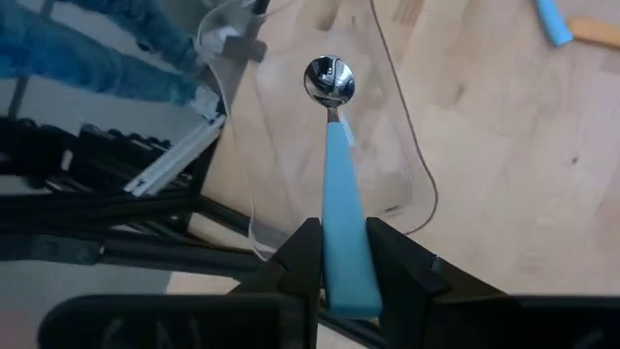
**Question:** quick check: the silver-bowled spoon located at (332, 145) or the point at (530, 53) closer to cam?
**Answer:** The silver-bowled spoon located at (332, 145)

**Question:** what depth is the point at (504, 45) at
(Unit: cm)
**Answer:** Roughly 33.1 cm

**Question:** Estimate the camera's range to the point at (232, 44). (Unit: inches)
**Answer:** Roughly 16.3 in

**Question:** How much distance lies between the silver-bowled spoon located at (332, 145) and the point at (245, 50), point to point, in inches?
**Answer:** Roughly 13.1 in

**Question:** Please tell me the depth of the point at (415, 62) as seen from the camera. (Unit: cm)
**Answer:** Roughly 35.4 cm

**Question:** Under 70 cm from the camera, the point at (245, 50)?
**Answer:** Yes

